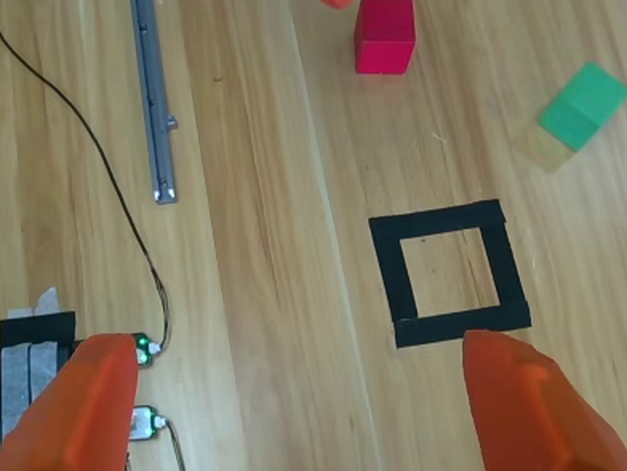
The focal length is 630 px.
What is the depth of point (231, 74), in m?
0.506
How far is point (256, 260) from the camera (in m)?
0.471
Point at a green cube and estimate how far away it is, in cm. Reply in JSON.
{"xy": [594, 96], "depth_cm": 46.0}
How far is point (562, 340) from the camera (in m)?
0.460
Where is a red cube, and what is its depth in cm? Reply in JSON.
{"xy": [384, 26], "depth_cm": 47.1}
